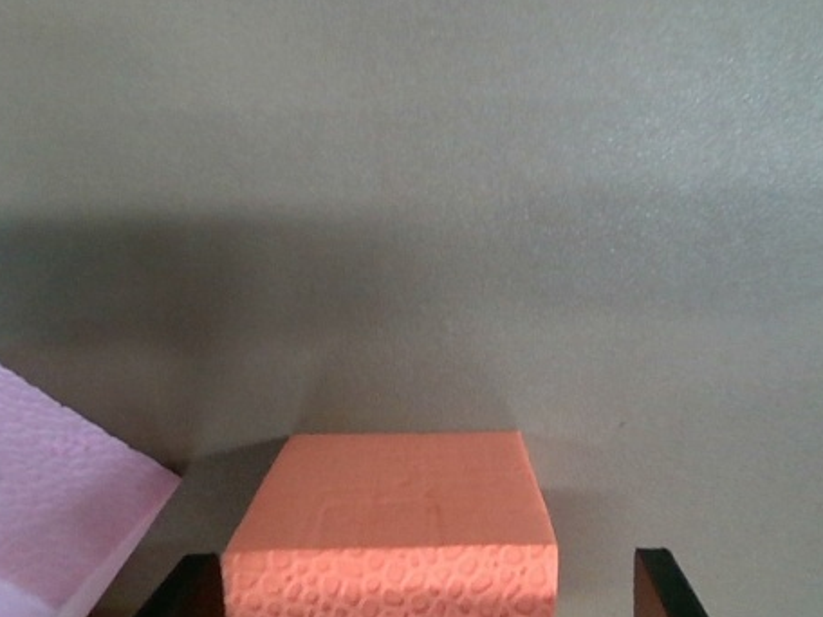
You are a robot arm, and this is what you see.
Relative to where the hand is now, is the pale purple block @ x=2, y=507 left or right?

left

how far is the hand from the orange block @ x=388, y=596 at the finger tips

about 41 millimeters

